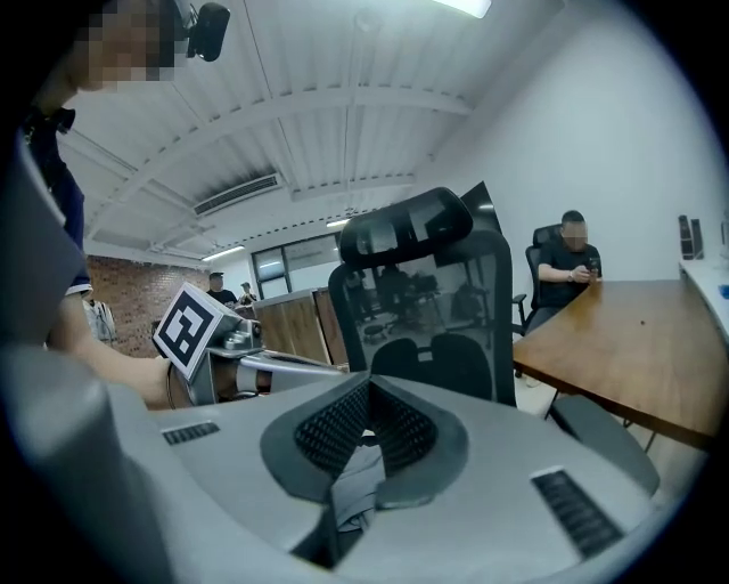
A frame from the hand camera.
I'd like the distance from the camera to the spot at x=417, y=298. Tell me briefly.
1.4 ft, roughly.
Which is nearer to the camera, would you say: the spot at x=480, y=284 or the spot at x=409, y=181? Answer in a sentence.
It looks like the spot at x=480, y=284 is nearer.
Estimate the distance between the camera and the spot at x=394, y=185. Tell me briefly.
Around 9.6 ft.
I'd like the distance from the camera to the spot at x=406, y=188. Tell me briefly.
Approximately 10.7 ft.
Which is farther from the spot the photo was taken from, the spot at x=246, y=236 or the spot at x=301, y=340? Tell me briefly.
The spot at x=246, y=236.
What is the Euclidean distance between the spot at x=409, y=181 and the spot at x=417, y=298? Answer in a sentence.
I'd say 11.1 ft.
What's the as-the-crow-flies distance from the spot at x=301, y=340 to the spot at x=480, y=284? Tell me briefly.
Approximately 5.6 ft.
